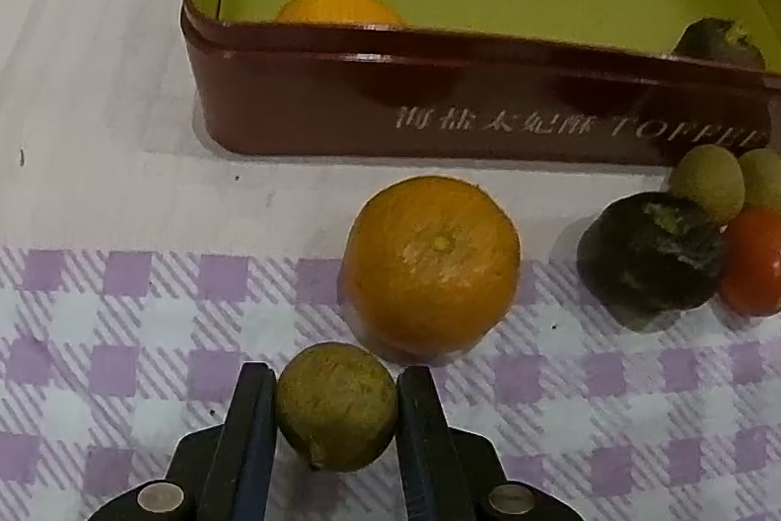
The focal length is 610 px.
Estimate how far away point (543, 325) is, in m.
0.15
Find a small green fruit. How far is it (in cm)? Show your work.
Location: (334, 417)
Edges: (336, 342), (336, 473)
Apparent size = 473 − 342 = 131 px
True size ≈ 2.5 cm
Distance = focal length × true size / apparent size = 610 × 2.5 / 131 = 11.6 cm
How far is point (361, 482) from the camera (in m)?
0.14
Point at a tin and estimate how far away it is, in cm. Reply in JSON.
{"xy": [487, 109], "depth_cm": 15.0}
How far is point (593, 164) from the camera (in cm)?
17.4
